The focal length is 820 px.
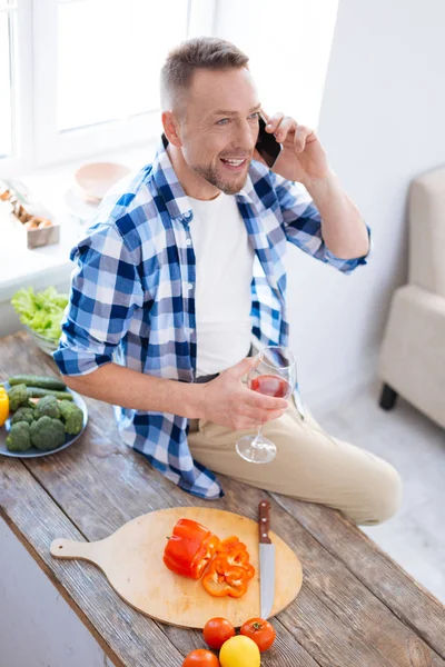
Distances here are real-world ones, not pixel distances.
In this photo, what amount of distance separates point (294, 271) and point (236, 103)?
1.05 meters

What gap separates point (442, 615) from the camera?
173 centimetres

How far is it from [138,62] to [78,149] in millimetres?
339

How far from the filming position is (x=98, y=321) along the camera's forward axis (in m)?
1.72

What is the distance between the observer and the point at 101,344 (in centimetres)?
175

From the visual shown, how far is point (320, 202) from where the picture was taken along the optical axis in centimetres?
196

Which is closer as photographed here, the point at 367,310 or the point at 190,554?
the point at 190,554

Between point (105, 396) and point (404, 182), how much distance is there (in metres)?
1.47

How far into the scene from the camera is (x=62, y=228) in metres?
2.44

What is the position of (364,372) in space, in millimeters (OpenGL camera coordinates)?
(572, -159, -3311)

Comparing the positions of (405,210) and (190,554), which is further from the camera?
(405,210)

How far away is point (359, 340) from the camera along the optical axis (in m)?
3.18

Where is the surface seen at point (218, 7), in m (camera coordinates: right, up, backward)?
(-0.01, 0.99, -2.49)

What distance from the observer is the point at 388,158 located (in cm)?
266

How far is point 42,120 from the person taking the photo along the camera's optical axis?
8.04 ft

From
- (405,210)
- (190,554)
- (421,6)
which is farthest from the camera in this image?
(405,210)

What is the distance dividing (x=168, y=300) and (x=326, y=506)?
2.10 ft

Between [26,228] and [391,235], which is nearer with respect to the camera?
[26,228]

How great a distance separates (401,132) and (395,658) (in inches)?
65.1

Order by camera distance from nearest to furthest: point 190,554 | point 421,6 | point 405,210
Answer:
point 190,554, point 421,6, point 405,210

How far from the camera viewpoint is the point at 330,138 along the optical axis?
2.42 m

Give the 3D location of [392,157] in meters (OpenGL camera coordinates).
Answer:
(0.55, 0.57, -2.67)

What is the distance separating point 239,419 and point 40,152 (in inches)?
49.8
